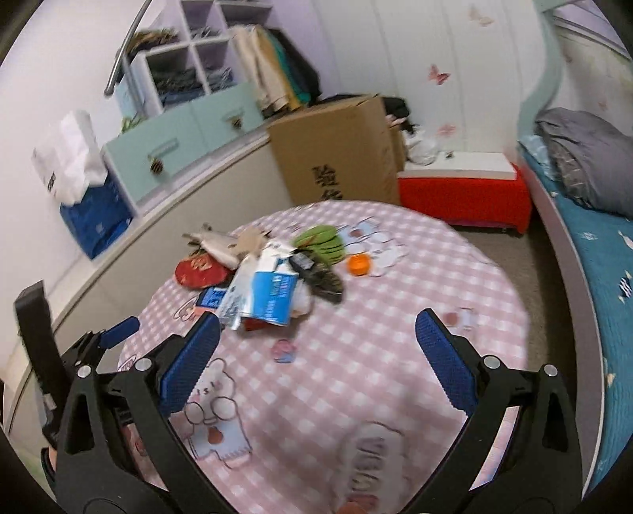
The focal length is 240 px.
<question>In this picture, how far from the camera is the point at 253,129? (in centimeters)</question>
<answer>Approximately 103.3cm</answer>
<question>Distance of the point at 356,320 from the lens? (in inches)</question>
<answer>Approximately 9.6in</answer>
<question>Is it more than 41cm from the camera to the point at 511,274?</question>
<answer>Yes</answer>
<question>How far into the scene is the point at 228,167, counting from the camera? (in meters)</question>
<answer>Approximately 0.853m</answer>
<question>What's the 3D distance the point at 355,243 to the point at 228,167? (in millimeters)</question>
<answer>Approximately 702mm</answer>
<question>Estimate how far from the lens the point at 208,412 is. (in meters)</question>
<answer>Approximately 0.191m</answer>
